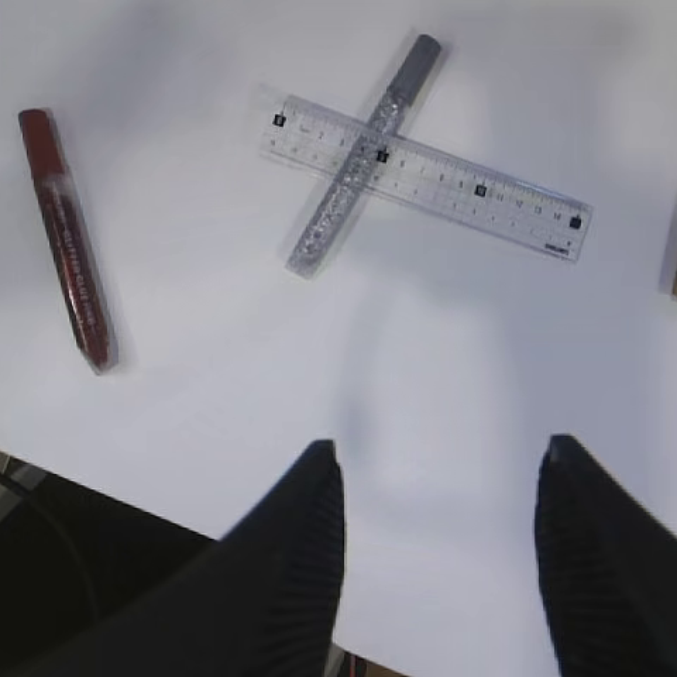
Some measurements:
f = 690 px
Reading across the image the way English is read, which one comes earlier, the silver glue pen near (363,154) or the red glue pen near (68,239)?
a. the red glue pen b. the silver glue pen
a.
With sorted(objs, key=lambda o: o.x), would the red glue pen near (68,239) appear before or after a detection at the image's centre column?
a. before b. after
a.
